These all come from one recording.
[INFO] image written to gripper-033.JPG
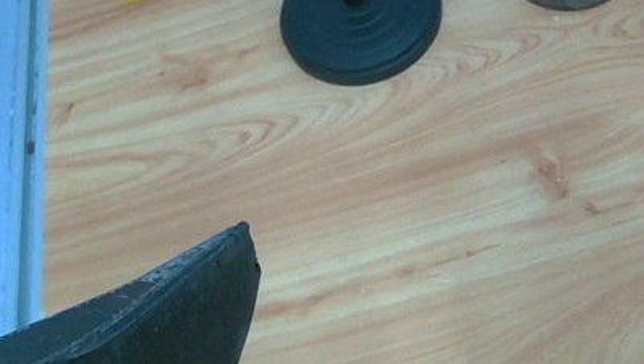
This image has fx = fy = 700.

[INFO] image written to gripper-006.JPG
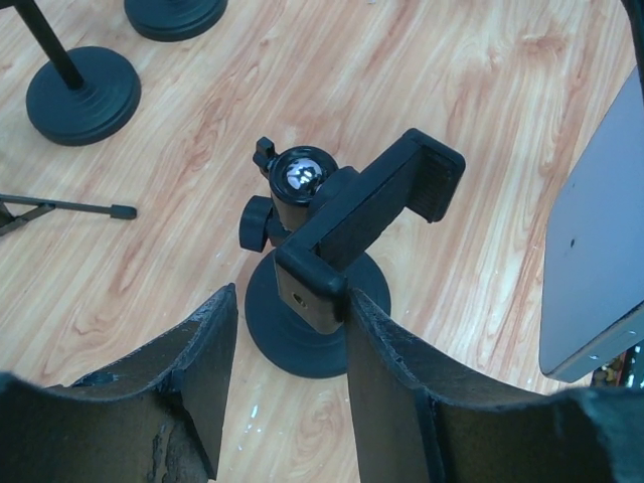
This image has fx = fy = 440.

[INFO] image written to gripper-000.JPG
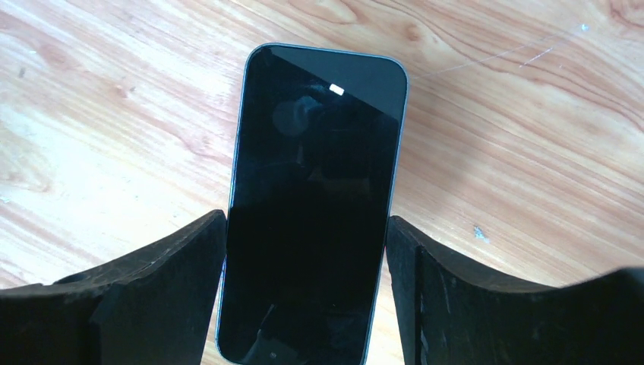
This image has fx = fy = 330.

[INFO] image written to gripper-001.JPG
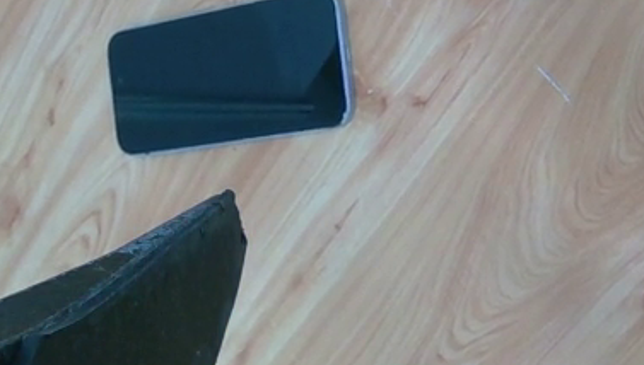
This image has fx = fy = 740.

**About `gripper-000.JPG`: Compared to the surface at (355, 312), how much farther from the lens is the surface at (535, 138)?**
3.9 cm

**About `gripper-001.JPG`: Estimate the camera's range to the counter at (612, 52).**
30.1 cm

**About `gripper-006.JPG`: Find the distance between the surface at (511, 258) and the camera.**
36.0 cm

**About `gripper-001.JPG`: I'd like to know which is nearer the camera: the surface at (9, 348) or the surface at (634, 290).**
The surface at (9, 348)

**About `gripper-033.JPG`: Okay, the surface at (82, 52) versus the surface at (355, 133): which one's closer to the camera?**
The surface at (355, 133)

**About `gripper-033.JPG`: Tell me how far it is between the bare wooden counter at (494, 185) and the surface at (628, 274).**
9.5 cm

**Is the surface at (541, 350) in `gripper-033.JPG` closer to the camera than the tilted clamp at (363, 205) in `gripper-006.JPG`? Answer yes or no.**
No

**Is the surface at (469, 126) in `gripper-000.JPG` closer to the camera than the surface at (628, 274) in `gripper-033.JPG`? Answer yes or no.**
Yes

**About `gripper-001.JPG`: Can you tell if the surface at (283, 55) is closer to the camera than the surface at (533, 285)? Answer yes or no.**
No

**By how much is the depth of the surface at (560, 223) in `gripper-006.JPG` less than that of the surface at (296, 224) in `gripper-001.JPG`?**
24.2 cm

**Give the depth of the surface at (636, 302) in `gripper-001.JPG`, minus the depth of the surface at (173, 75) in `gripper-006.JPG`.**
-12.9 cm

